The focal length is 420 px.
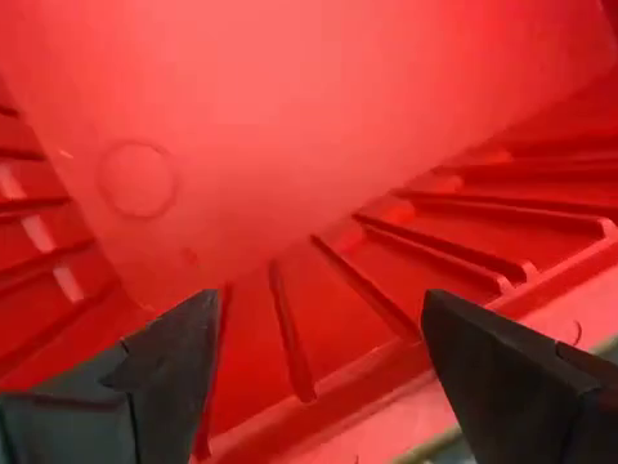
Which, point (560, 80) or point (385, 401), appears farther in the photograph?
point (560, 80)

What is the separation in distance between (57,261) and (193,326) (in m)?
0.166

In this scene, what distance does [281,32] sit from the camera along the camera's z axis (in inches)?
10.60

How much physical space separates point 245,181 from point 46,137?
5.07 inches

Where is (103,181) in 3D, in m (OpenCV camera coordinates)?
(-0.136, -0.033, 0.266)

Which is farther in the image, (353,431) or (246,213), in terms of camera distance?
(246,213)

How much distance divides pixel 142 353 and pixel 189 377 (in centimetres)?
1.5

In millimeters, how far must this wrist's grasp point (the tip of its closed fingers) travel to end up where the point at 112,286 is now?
192

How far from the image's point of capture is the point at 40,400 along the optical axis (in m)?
0.038

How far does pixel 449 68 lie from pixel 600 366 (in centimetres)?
26.9

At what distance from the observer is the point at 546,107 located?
311 mm

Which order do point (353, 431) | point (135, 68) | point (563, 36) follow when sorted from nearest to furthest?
1. point (353, 431)
2. point (135, 68)
3. point (563, 36)

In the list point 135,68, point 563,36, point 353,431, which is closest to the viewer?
point 353,431

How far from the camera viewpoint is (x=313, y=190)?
293 mm

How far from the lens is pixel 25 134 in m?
0.237

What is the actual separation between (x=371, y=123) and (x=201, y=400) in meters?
0.242

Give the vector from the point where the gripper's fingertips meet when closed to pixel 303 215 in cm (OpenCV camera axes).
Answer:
(-0.8, -3.0, 18.5)

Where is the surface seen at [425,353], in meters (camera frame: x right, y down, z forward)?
(0.030, 0.032, 0.111)

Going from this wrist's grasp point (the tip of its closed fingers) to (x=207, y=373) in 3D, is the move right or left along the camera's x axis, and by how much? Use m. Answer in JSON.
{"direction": "left", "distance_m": 0.025}

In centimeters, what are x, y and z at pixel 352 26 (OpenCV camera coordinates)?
(2.8, -13.6, 27.7)

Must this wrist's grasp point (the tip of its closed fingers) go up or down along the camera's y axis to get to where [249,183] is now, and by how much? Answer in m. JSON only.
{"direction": "up", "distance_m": 0.052}

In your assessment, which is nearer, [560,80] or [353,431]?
[353,431]

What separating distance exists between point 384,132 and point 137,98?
0.547ft

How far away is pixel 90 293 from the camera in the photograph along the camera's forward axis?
0.224 metres

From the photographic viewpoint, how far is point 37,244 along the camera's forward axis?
0.199 m

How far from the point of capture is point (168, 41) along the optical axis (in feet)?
0.842

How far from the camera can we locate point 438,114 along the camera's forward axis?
0.982 feet
